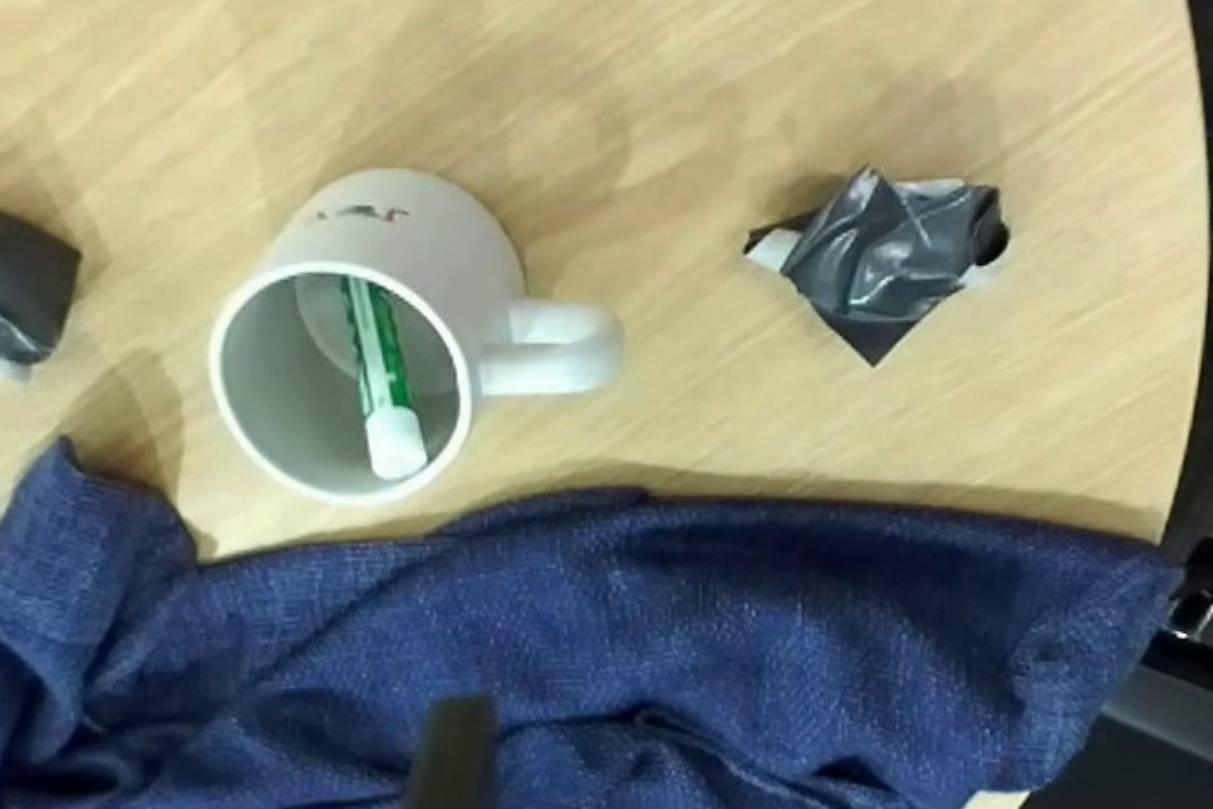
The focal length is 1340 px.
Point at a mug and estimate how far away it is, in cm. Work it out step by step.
Position in the image: (440, 233)
Opposite edges: (286, 483), (505, 237)
Span in pixels = √((505 − 286)² + (483 − 237)²) = 329 px
Physical span ≈ 12.5 cm
Distance from the camera = focal length × physical span ÷ span in pixels = 1340 × 12.5 ÷ 329 = 50.9 cm
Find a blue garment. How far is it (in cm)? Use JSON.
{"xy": [611, 663], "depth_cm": 59.4}
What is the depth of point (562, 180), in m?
0.509
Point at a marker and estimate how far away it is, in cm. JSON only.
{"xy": [379, 372], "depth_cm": 46.8}
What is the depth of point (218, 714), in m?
0.604
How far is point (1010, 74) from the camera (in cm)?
48.0
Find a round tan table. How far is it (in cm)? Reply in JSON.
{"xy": [593, 79], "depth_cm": 49.0}
